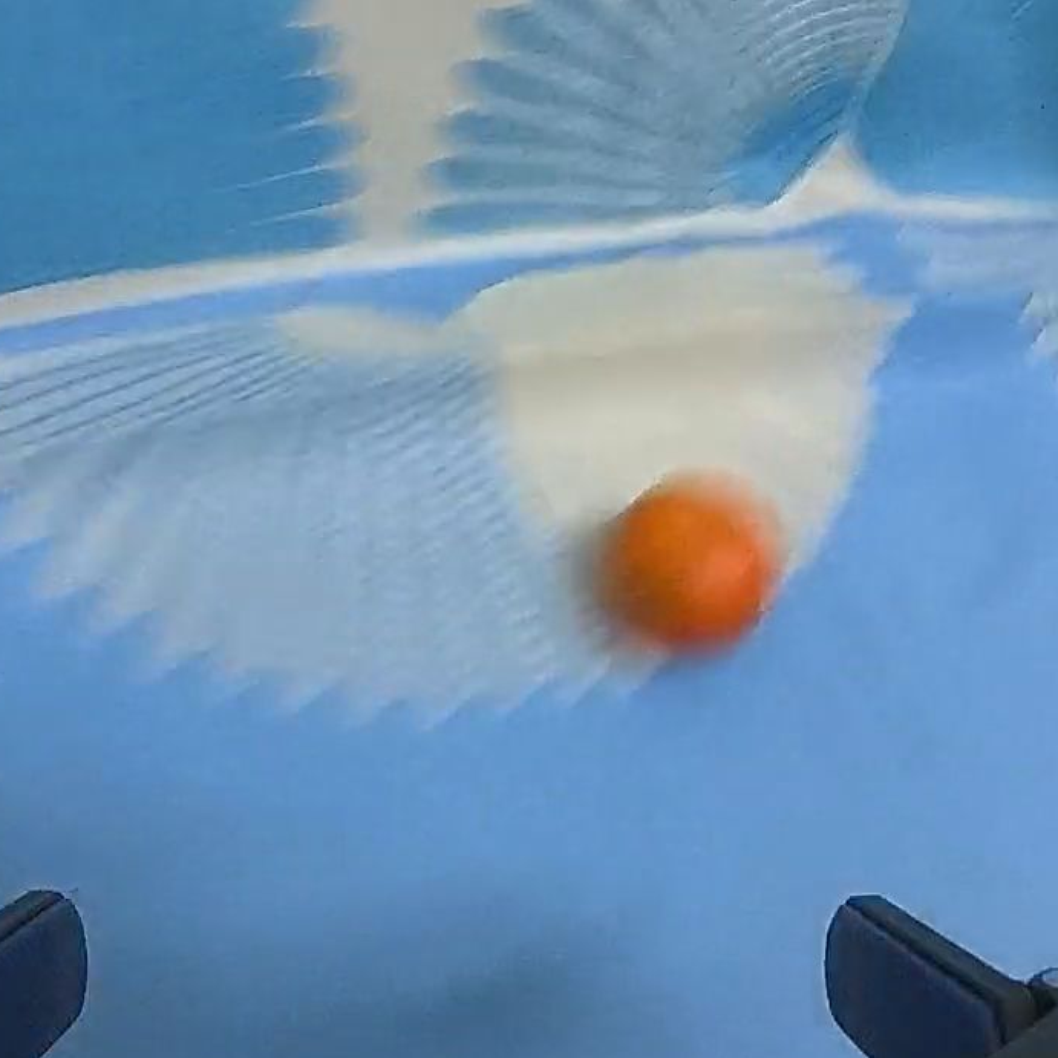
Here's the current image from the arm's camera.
<question>If the large orange at pixel (694, 556) were pushed to the right in the image, would it end up nearer the photo's centre?
A. no B. yes</question>
<answer>A</answer>
<question>To slide the large orange at pixel (694, 556) to the nearest side edge of the photo, which way should it move, right or left?
A. right B. left</question>
<answer>A</answer>
